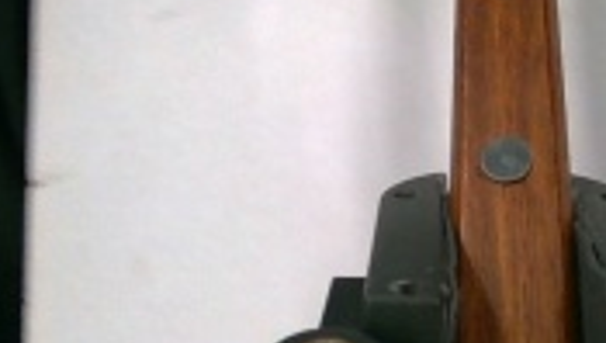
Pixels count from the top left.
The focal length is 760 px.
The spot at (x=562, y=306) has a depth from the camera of 7.9 cm.
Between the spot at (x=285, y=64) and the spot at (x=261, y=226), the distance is 3.6 cm.
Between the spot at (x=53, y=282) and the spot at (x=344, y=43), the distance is 7.4 cm.
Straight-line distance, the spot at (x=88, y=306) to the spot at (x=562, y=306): 9.7 cm.
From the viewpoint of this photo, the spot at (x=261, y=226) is 14.7 cm away.
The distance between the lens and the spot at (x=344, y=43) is 15.9 cm.
